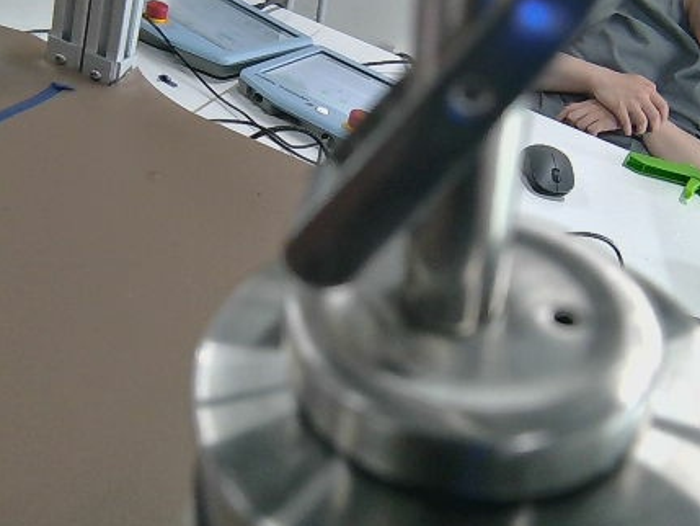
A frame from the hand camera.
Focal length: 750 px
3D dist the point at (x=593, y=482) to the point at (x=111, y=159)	48.7 cm
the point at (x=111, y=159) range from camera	53.5 cm
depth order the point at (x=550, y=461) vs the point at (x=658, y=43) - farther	the point at (x=658, y=43)
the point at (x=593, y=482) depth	10.6 cm
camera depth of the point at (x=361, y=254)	10.7 cm
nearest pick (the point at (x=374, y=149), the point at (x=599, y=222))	the point at (x=374, y=149)
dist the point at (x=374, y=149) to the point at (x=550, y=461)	4.8 cm
